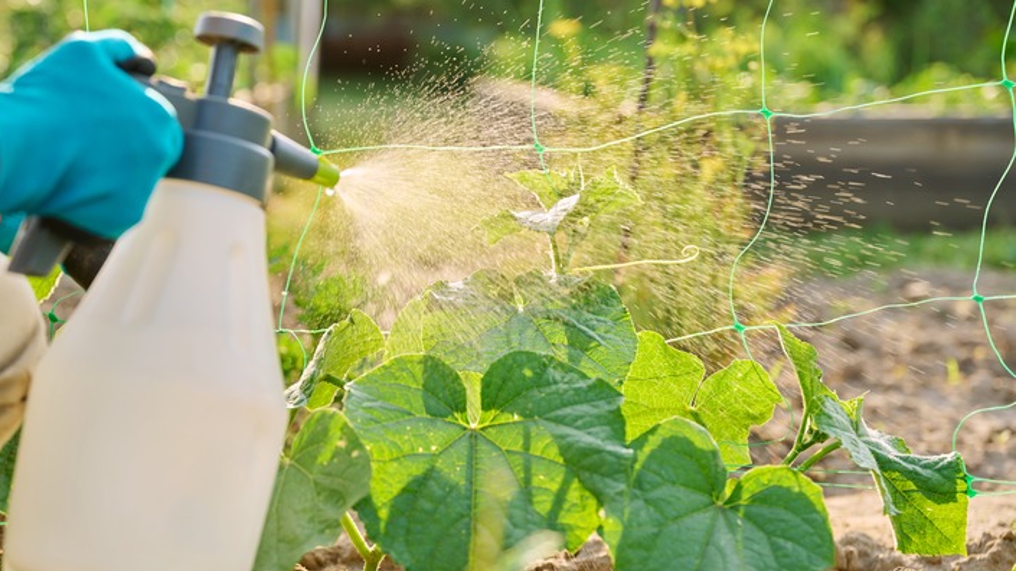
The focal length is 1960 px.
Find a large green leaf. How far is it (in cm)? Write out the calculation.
Pixel: (483, 459)
Endpoints: (373, 482), (621, 430)
Size in pixels = √((621 - 373)² + (482 - 430)²) = 253 px
Actual size ≈ 14.9 cm
Distance from the camera = focal length × actual size / size in pixels = 1960 × 14.9 / 253 = 115.4 cm
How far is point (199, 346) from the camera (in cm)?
100.9
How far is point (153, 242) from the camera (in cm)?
102.9
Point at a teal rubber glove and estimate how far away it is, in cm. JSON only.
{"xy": [71, 137], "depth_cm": 97.8}
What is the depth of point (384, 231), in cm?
152.1
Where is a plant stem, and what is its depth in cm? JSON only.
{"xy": [369, 563], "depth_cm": 121.9}
